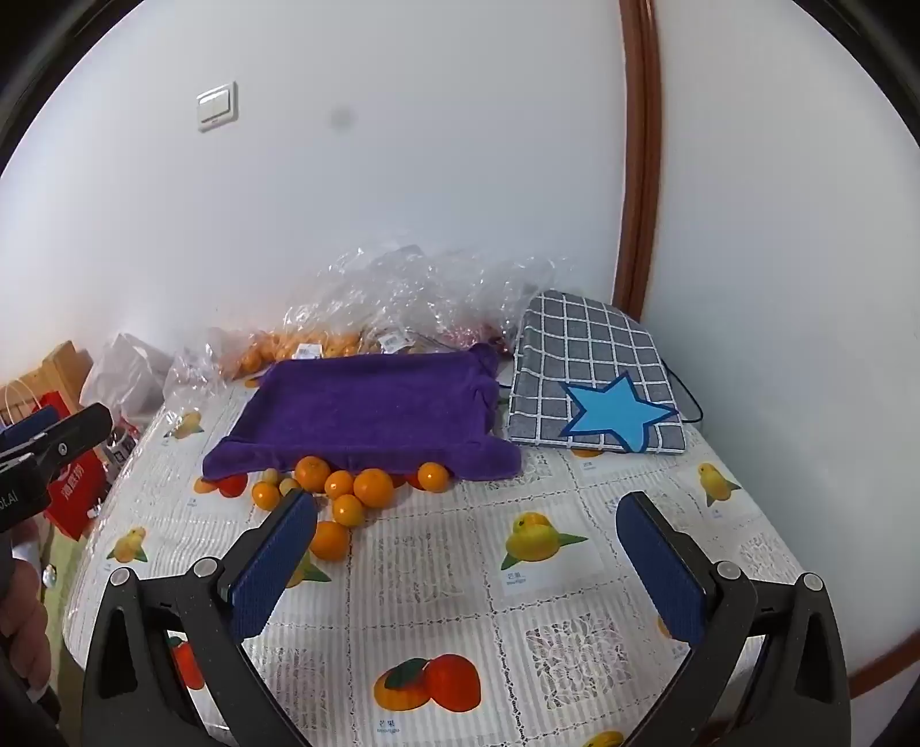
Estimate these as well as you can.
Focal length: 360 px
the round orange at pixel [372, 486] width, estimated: 0.04 metres
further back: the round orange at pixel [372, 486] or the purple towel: The purple towel
